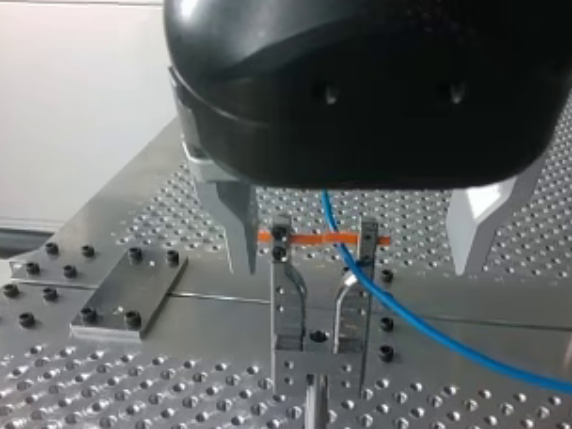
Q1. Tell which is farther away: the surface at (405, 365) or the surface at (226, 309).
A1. The surface at (226, 309)

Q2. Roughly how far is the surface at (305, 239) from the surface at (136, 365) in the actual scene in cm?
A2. Roughly 22.6 cm

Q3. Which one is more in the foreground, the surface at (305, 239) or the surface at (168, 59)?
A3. The surface at (305, 239)

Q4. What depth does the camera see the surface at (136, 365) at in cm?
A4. Roughly 35.7 cm

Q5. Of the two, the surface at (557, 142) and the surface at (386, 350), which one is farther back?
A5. The surface at (557, 142)

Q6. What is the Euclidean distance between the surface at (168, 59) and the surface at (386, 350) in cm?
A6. Roughly 137.8 cm

